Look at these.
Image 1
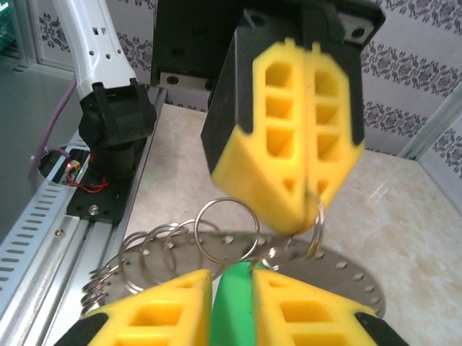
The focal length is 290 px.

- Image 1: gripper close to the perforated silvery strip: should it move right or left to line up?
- left
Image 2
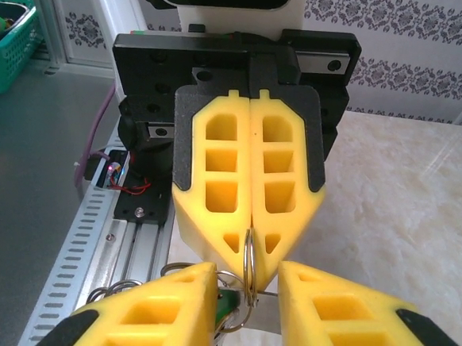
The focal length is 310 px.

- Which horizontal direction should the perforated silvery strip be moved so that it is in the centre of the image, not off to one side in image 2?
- right
